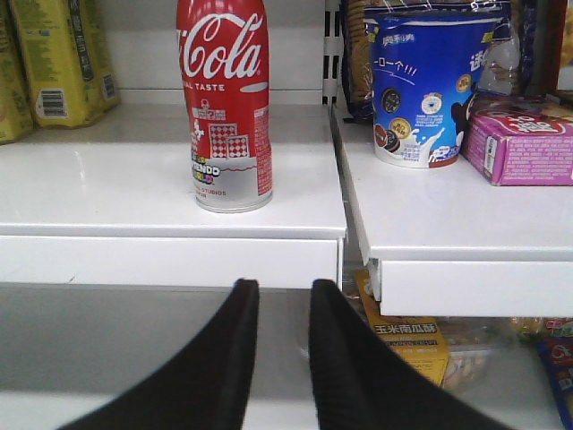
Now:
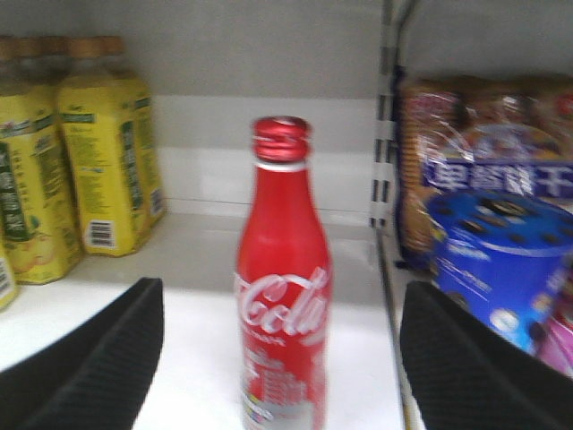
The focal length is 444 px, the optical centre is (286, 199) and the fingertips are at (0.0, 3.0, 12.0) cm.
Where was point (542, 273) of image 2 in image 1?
[464, 48]
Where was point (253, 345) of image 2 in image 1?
[196, 101]
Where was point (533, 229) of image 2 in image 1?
[454, 12]
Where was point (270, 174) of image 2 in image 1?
out of view
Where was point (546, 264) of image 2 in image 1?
[468, 35]
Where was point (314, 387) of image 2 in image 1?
[257, 145]
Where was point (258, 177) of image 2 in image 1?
out of view
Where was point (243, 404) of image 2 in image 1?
[193, 177]
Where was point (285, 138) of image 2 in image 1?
out of view
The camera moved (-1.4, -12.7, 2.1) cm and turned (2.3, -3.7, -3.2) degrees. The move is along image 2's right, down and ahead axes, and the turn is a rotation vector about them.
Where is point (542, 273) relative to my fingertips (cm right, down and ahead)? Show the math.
In image 1: (464, 48)
Lens distortion: small
Without the rotation = (464, 48) rotated by (-2.3, 3.7, 3.2) degrees = (504, 75)
Disparity in y = 75 - 273 = -198 px
Pixels from centre = 75 - 199 = -124 px
Depth = (focal length * move down - pixels from centre * move ahead) / disparity = (444 * (-12.7) - (-124) * 2.1) / (-198) = (-5638.8 - (-260.4)) / (-198) = -5378.4 / (-198) = 27.2 cm
Right of the camera ≈ 15.5 cm
Down from the camera ≈ 4.5 cm
From the fingertips = (right, down, depth) - fingertips = (15.5, 4.5, 27.2) - (0.0, 3.0, 12.0) = (15.5, 1.5, 15.2) cm
If I closed now, would that point be between the fingertips? no
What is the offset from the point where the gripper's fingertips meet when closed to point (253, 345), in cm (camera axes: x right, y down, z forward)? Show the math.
In image 1: (196, 101)
Lens distortion: small
Without the rotation = (196, 101) rotated by (-2.3, 3.7, 3.2) degrees = (231, 116)
Disparity in y = 116 - 345 = -229 px
Pixels from centre = 116 - 199 = -83 px
Depth = (focal length * move down - pixels from centre * move ahead) / disparity = (444 * (-12.7) - (-83) * 2.1) / (-229) = (-5638.8 - (-174.3)) / (-229) = -5464.5 / (-229) = 23.9 cm
Right of the camera = (x - centre x) * depth / focal length = (253 - 286) * 23.9 / 444 = -1.8 cm
Down from the camera = (y - centre y) * depth / focal length = (345 - 199) * 23.9 / 444 = 7.9 cm
From the fingertips = (right, down, depth) - fingertips = (-1.8, 7.9, 23.9) - (0.0, 3.0, 12.0) = (-1.8, 4.9, 11.9) cm
If I closed now, would that point be between the fingertips? no
